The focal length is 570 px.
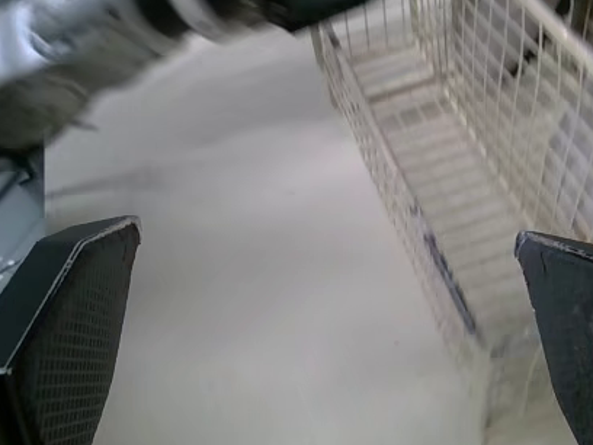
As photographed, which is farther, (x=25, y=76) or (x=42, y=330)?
(x=25, y=76)

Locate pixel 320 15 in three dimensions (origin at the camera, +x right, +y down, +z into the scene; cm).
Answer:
(1.0, -9.0, 24.2)

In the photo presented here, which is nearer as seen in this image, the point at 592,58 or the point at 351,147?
the point at 592,58

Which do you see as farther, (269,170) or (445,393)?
(269,170)

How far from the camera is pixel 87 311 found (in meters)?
0.077

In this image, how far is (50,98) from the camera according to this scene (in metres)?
0.306

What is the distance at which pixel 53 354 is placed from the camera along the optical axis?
0.067 metres

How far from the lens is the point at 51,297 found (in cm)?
6.7

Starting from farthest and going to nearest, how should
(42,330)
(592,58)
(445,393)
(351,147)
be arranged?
(351,147), (445,393), (592,58), (42,330)

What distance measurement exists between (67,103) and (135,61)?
53mm

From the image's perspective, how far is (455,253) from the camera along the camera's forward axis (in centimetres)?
28.9

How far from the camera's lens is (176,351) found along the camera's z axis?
11.81 inches

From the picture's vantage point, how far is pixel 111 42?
27.7 cm

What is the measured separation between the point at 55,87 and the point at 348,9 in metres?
0.164

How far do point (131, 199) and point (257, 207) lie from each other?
93 mm

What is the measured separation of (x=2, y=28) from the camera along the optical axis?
29.0cm

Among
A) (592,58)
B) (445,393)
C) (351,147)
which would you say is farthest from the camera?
(351,147)

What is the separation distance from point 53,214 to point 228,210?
0.132 m

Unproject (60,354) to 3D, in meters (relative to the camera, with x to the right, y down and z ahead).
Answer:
(-0.029, 0.016, 0.068)

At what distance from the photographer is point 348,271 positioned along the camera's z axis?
302mm

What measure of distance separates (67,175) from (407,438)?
0.987 ft

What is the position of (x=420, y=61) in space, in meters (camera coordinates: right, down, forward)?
(0.085, -0.111, 0.386)
